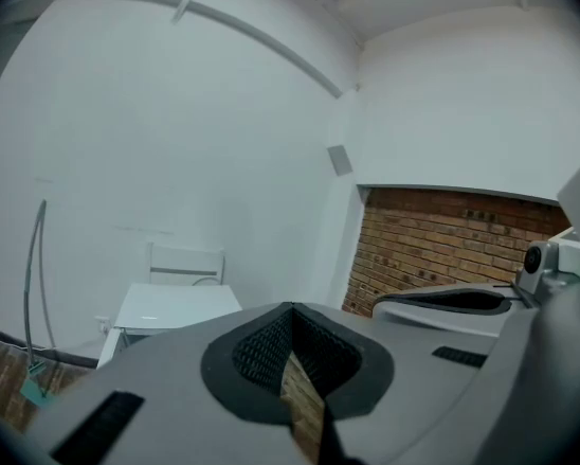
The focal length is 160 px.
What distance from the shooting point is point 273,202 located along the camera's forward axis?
0.90 metres

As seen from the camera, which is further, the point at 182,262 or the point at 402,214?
the point at 402,214

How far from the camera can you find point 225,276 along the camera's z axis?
0.81 m

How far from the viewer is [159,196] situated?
562mm

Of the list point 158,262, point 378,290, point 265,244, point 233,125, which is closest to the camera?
point 158,262

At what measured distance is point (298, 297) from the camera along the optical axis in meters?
1.16

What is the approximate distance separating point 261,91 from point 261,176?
19.54 inches

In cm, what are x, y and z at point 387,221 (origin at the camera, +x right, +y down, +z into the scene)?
(69.9, -7.2, 103.8)

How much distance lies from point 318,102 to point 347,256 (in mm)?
1168

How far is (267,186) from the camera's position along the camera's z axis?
855 millimetres

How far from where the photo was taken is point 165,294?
1.709 feet

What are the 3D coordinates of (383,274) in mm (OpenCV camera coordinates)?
(656, 302, 1017)

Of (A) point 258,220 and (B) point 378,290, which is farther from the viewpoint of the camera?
(B) point 378,290

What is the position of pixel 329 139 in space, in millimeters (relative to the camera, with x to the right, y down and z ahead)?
(293, -684, 1052)

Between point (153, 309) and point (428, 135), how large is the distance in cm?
156.4

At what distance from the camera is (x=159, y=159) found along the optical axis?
52.7cm

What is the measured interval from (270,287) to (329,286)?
1.451 feet

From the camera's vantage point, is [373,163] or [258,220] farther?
[373,163]

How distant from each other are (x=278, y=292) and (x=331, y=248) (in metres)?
0.49

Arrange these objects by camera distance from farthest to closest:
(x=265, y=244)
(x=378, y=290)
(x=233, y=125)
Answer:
(x=378, y=290), (x=265, y=244), (x=233, y=125)

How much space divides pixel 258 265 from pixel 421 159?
1.15m

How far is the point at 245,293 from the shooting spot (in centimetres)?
89.3

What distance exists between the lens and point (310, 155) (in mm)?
984
